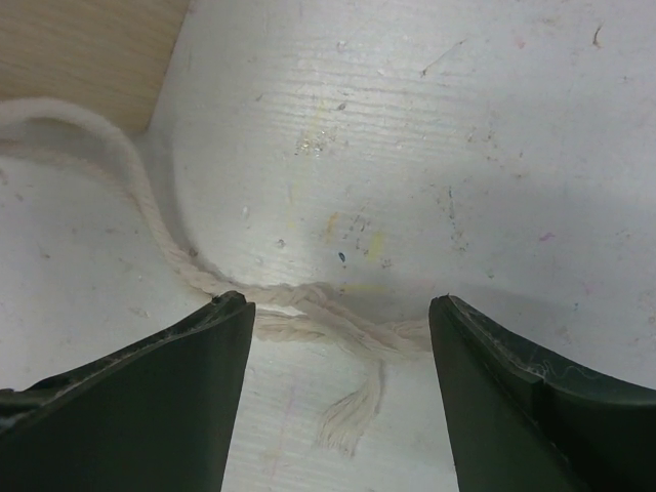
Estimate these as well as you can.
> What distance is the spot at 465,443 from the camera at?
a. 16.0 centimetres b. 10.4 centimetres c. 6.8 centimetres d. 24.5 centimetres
b
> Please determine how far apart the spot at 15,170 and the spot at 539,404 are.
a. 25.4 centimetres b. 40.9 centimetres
a
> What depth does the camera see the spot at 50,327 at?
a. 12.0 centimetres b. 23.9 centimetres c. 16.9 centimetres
b
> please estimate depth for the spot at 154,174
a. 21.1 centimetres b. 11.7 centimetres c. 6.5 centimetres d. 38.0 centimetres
a
